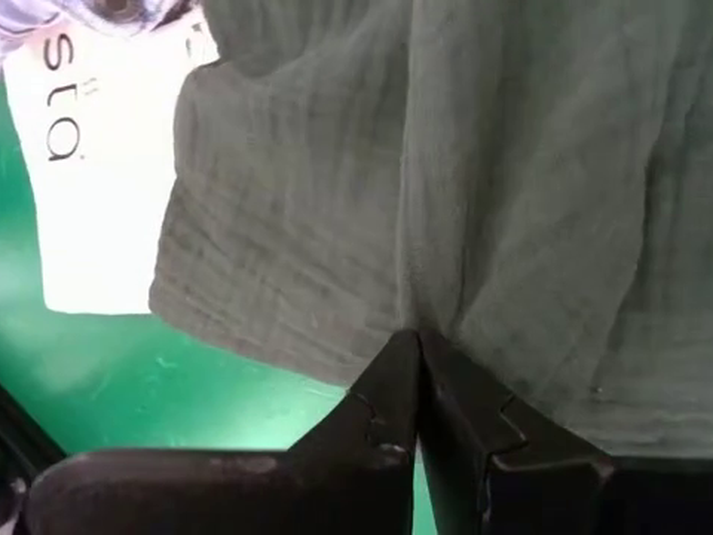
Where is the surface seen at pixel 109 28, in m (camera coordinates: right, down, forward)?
(-0.096, -0.092, 0.185)

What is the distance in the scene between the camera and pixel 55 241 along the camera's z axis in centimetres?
23.6

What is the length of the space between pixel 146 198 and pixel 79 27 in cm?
8.5

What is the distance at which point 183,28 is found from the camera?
19.1 centimetres

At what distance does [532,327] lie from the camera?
0.396ft

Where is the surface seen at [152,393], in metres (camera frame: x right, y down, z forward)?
(-0.096, 0.059, 0.224)

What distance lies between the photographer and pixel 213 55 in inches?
7.37

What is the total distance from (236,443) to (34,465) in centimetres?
13.0

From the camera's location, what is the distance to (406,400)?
0.237 ft

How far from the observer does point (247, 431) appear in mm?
205

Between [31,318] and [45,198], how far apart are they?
70 mm

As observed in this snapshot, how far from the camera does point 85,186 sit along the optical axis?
8.80 inches

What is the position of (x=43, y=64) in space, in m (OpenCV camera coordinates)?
(-0.149, -0.097, 0.228)

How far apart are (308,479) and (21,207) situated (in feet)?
0.914

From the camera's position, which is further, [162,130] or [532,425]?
[162,130]

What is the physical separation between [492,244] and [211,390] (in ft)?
0.470

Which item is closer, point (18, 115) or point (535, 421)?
point (535, 421)

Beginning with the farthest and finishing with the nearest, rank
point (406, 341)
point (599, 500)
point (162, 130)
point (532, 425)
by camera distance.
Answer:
point (162, 130), point (406, 341), point (532, 425), point (599, 500)

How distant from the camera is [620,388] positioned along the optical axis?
0.125 metres

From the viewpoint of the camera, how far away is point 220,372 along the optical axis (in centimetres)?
20.6

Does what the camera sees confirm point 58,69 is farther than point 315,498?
Yes

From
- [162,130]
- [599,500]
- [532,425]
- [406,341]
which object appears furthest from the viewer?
[162,130]
